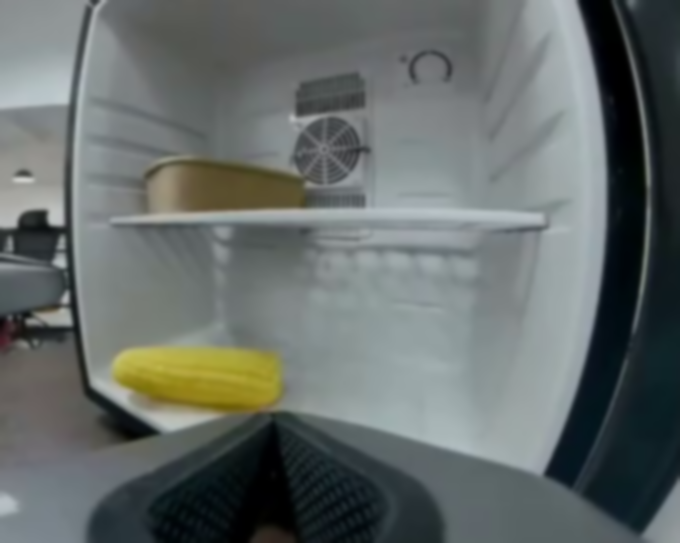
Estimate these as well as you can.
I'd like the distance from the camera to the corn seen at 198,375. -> 21.3 cm
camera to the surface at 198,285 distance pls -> 38.5 cm
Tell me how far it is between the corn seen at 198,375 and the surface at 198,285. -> 20.4 cm
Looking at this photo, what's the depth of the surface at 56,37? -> 135.4 cm
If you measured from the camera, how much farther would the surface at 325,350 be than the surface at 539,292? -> 22.7 cm
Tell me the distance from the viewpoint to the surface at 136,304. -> 28.3 cm
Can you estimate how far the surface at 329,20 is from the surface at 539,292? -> 33.5 cm
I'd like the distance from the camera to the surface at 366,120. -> 32.8 cm
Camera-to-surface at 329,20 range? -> 26.9 cm
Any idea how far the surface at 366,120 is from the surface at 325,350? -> 29.0 cm
